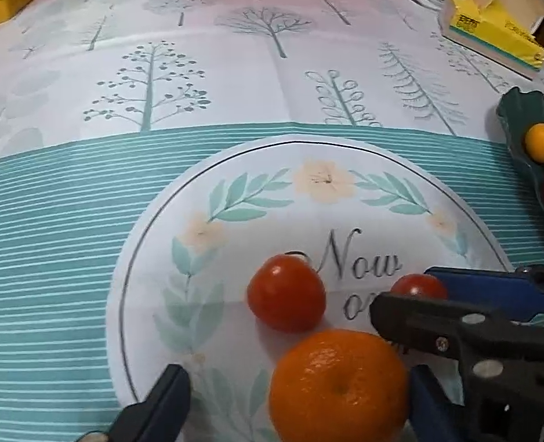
[INFO] range the red tomato at (286, 293) to the yellow tissue box at (492, 31) (cm): 42.7
[INFO] distance from camera to the yellow tissue box at (492, 31) (cm): 33.0
[INFO] depth gap the dish at (515, 117) vs the orange mandarin at (337, 397) (cm): 14.9
